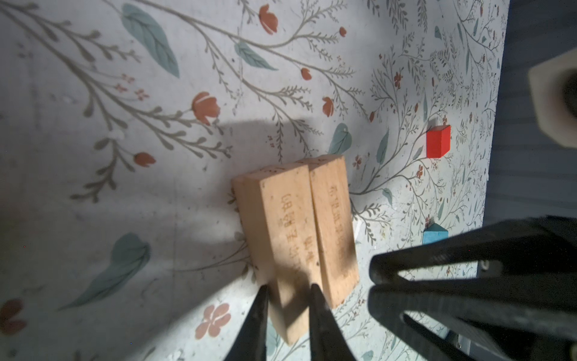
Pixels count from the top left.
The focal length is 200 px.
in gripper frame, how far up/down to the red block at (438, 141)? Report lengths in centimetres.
2.1 cm up

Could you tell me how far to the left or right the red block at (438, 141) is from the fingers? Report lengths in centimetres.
17.2 cm right

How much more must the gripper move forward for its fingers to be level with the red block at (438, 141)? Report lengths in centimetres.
16.0 cm

